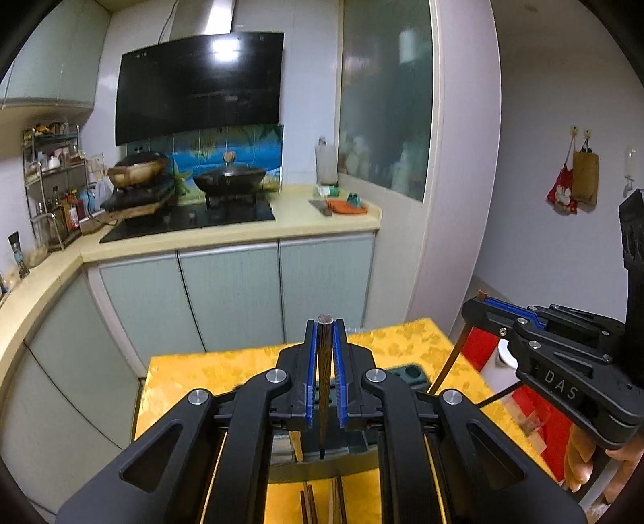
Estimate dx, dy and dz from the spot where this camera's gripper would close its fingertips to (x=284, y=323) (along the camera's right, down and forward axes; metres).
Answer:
(-0.158, 0.201, 0.901)

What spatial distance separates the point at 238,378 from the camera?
407mm

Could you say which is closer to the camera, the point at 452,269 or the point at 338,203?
the point at 452,269

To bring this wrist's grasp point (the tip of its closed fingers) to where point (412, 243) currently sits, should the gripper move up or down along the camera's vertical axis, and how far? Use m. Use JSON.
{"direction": "up", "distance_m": 0.113}

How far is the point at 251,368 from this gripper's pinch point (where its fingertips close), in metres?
0.365

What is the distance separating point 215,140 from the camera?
3.529 feet

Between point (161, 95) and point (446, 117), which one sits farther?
point (161, 95)

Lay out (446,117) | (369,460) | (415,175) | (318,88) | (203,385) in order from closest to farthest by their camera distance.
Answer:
(369,460)
(203,385)
(446,117)
(415,175)
(318,88)

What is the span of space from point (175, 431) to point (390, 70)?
40.96 inches

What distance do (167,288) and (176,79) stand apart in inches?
37.58

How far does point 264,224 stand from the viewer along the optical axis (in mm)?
849

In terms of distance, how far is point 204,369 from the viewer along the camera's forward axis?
1.360 feet

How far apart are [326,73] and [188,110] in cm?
76.2

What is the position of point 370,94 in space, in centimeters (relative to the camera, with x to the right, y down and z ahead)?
(20.8, -72.9, 84.8)

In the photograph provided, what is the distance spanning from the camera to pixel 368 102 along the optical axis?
0.882m

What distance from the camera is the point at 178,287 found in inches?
31.71

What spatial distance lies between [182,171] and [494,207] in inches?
88.95

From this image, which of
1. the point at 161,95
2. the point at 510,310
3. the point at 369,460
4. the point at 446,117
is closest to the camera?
the point at 510,310

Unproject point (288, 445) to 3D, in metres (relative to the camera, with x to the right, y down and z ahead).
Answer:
(-0.029, 0.156, 0.175)

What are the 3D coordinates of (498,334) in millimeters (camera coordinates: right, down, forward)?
(105, 40, 116)

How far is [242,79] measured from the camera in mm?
867

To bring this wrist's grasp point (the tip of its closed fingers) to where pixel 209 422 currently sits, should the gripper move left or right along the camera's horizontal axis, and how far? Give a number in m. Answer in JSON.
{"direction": "left", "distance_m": 0.034}

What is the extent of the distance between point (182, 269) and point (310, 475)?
0.775 meters

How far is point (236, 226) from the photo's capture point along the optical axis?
32.36 inches

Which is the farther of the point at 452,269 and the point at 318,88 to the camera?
the point at 318,88

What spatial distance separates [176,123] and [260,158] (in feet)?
1.611

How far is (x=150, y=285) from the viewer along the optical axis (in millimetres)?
761
